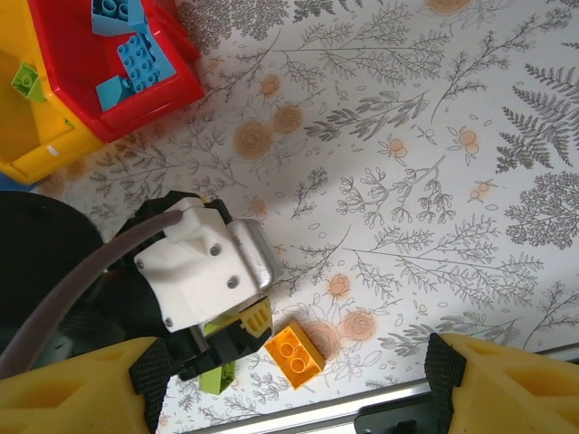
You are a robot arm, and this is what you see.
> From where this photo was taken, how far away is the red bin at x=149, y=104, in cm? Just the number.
33.6
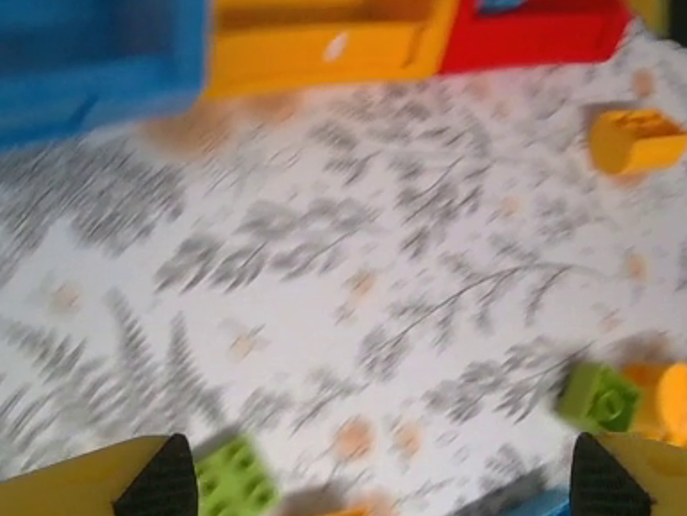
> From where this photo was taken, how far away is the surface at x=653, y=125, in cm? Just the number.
38.6
